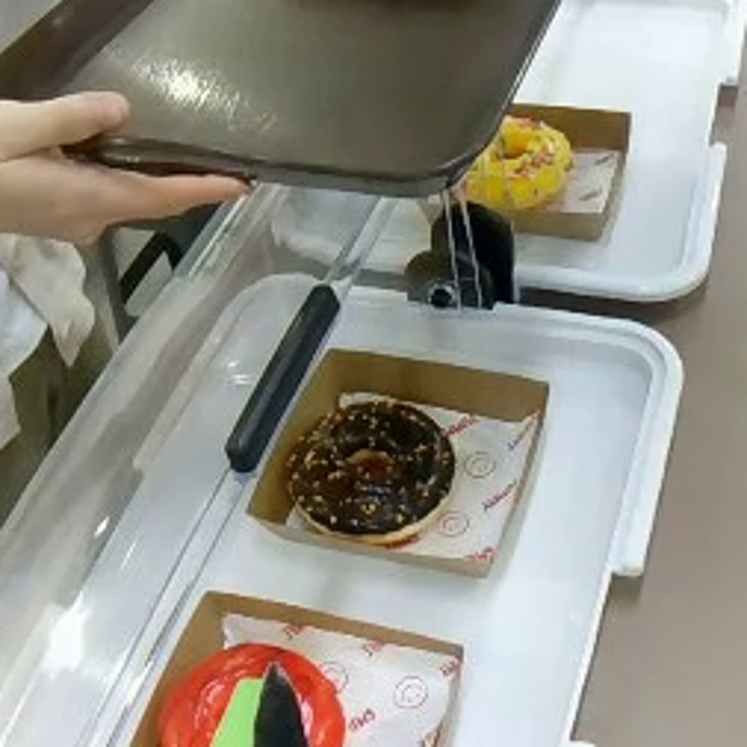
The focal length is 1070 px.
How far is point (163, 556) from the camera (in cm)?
38.2
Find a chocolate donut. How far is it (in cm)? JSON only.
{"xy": [370, 473], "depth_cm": 58.7}
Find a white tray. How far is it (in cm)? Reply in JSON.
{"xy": [648, 48], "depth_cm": 92.5}
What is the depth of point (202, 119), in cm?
50.3
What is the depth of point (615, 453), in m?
0.61
